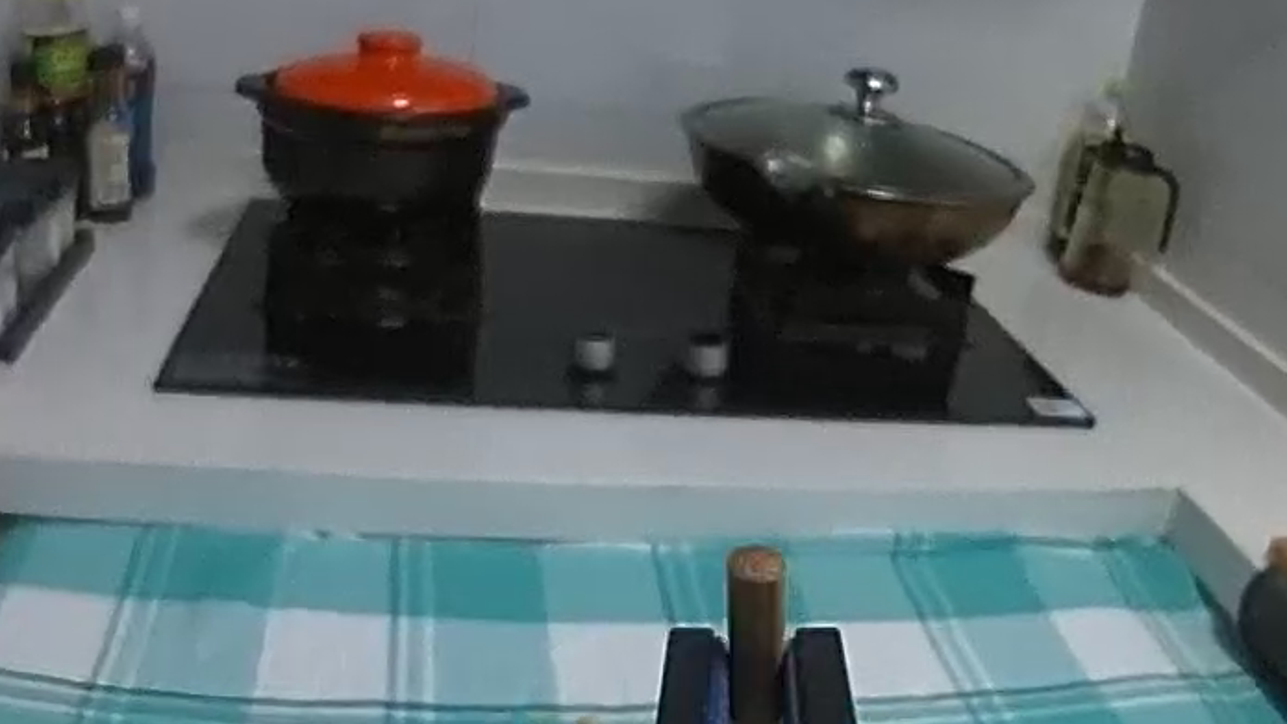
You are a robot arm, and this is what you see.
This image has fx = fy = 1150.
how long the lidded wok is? Maybe 30.7 centimeters.
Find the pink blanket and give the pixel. I can't see the pink blanket here.
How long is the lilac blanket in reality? I can't find the lilac blanket in this picture.
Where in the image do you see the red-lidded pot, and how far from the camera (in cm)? (380, 121), 83.3 centimeters
